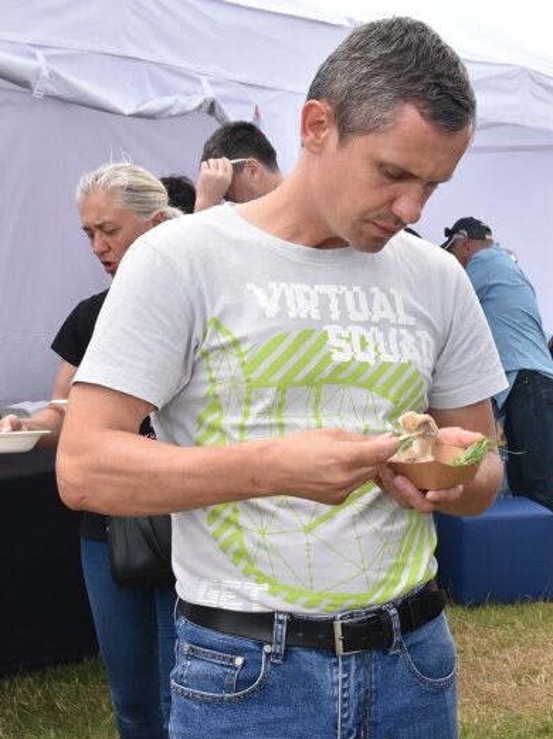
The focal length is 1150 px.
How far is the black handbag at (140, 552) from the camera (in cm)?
244.3
